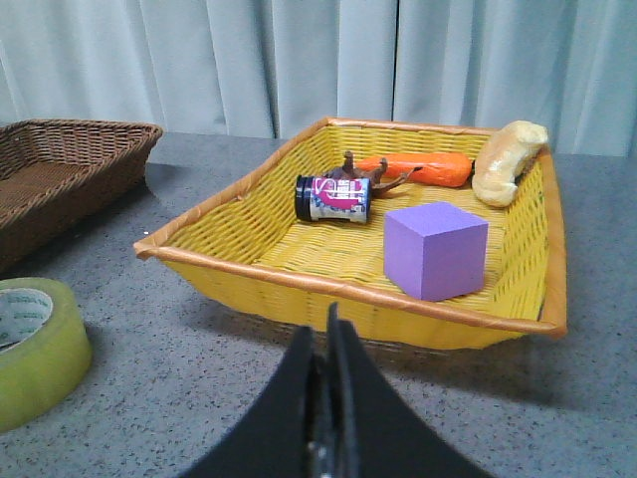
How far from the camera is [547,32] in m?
0.66

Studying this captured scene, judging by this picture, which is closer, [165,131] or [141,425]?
[141,425]

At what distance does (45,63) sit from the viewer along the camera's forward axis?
2.859ft

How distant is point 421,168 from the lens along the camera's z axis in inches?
23.61

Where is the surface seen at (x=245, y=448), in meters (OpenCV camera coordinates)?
(-0.010, 0.030, 0.068)

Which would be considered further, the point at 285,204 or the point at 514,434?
the point at 285,204

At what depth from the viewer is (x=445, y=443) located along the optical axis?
0.07 meters

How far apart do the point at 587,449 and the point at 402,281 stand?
17.1 centimetres

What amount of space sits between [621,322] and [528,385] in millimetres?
117

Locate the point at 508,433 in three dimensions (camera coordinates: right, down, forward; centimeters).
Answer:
(11.8, 12.6, 30.3)

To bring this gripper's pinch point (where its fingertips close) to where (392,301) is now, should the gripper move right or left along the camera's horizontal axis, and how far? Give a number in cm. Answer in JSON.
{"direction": "right", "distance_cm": 4.4}

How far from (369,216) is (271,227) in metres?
0.12

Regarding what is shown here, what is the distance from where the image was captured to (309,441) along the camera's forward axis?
0.231ft

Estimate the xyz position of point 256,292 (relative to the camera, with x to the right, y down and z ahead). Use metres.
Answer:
(-0.042, 0.046, 0.346)

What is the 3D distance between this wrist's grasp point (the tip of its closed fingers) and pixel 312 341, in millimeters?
17

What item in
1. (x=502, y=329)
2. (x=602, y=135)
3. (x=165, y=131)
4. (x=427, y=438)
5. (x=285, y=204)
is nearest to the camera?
(x=427, y=438)

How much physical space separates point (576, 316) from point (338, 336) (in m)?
0.36

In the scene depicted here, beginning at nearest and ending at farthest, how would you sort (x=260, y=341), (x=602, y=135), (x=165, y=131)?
(x=260, y=341), (x=602, y=135), (x=165, y=131)

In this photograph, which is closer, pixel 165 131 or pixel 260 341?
pixel 260 341

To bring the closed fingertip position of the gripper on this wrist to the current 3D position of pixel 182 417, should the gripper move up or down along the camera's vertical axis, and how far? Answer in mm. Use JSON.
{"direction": "down", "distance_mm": 91}

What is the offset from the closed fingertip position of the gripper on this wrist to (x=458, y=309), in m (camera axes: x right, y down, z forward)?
(0.083, 0.017, 0.179)

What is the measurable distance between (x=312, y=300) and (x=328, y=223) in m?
0.21

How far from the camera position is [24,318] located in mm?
376

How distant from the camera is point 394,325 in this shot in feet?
1.06

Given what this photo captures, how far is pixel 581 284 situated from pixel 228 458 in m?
0.45

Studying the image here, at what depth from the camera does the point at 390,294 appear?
0.31 m

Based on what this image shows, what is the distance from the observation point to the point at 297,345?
0.329 ft
